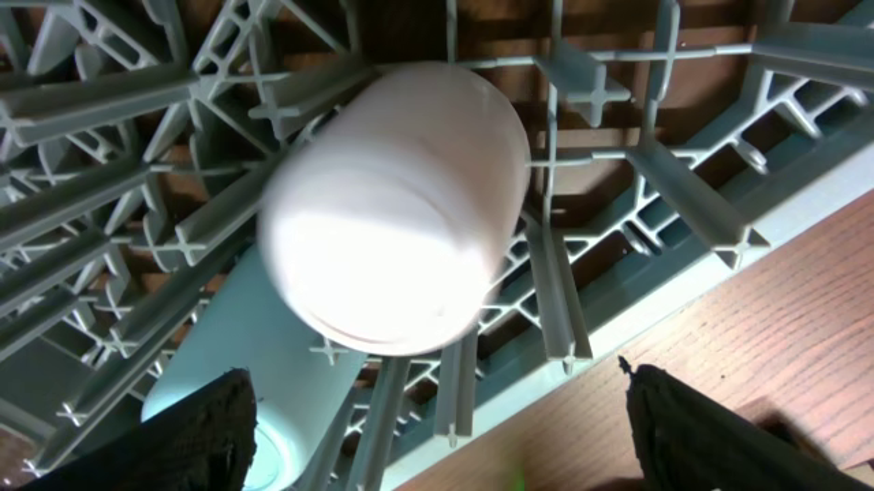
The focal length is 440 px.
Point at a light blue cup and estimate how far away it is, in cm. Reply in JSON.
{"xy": [247, 334], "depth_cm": 15.9}
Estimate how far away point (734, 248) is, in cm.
10.8
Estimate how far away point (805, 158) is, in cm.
16.7
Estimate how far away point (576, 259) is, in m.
0.220
